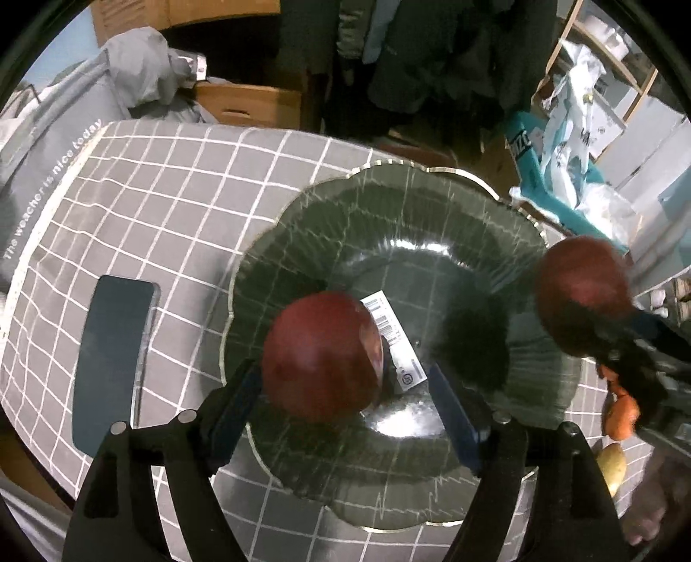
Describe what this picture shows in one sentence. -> A gripper's black fingers reach over a dark green scalloped bowl holding a red, apple-like fruit and a white barcode label, on a grey checked tablecloth with a phone lying to the left.
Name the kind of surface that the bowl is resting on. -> A grey tablecloth with a white grid pattern
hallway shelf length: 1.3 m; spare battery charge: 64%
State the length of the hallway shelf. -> 1.3 m
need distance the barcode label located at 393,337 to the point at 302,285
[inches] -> 3.0
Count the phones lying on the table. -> One
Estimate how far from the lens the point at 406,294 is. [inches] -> 7.9
